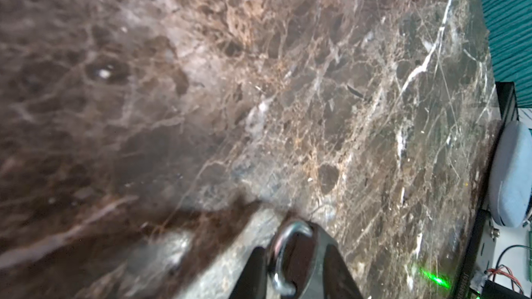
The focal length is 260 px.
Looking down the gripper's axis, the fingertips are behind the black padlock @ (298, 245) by 0.02 metres.
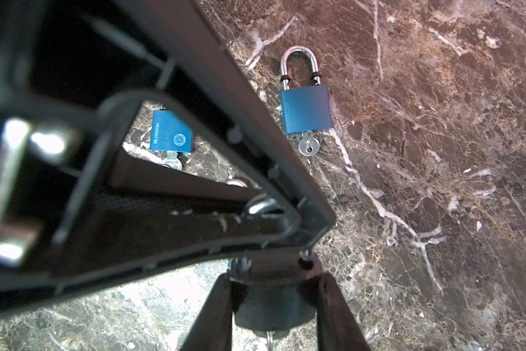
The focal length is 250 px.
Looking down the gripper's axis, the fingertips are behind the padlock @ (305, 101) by 0.16 metres.
